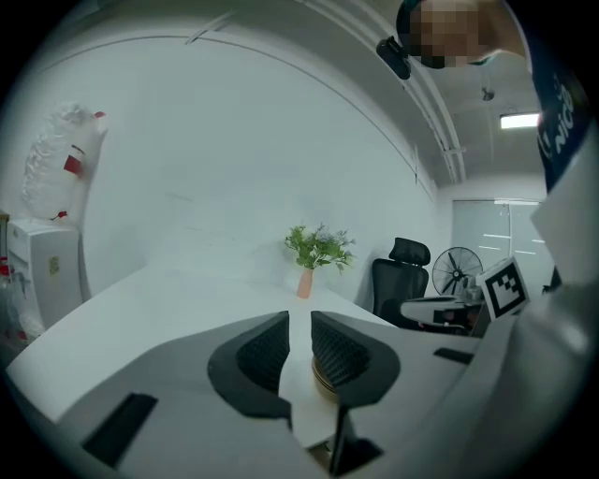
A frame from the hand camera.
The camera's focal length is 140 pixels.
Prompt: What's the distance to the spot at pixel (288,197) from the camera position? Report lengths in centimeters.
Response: 67.8 centimeters

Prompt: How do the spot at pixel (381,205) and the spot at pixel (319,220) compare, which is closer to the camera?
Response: the spot at pixel (319,220)

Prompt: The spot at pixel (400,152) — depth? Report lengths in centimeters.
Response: 121.5 centimeters

